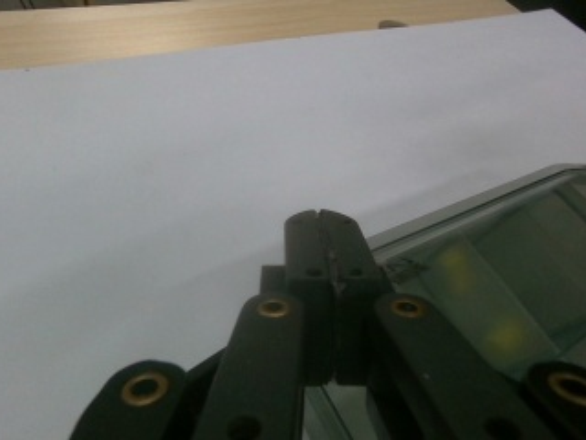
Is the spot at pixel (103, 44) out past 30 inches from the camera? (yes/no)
No.
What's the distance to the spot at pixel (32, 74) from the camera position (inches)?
Roughly 9.1 inches.
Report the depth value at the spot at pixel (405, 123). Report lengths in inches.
Roughly 11.8 inches.
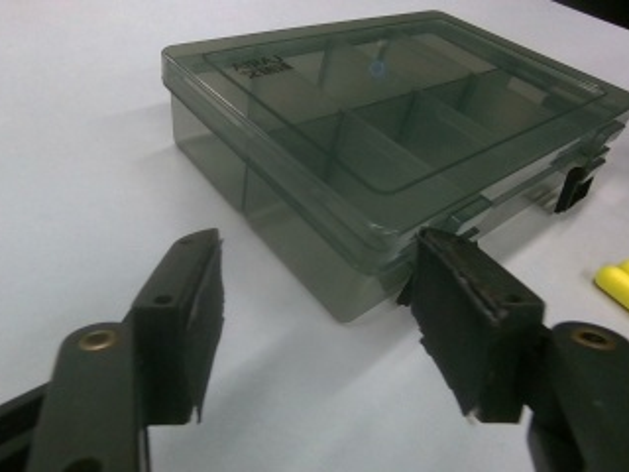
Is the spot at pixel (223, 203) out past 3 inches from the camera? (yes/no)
Yes.
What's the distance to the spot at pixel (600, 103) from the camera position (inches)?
Roughly 8.7 inches.
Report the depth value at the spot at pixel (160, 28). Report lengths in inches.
Roughly 11.7 inches.
